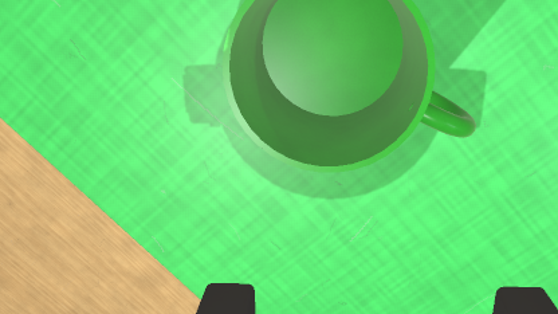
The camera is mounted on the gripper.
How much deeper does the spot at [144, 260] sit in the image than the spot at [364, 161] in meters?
I'd say 0.934 metres.
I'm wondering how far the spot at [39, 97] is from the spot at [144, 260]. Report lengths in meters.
Close to 0.886 metres.
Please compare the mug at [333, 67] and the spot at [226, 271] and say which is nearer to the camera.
The mug at [333, 67] sits closer.
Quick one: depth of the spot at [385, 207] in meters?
It's 0.312 metres away.
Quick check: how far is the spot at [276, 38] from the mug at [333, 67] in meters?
I'd say 0.038 metres.
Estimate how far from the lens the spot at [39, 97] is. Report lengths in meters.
Close to 0.317 metres.
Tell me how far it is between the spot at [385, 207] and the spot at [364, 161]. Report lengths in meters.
Approximately 0.115 metres.
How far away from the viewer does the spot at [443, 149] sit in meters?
0.293 metres from the camera.
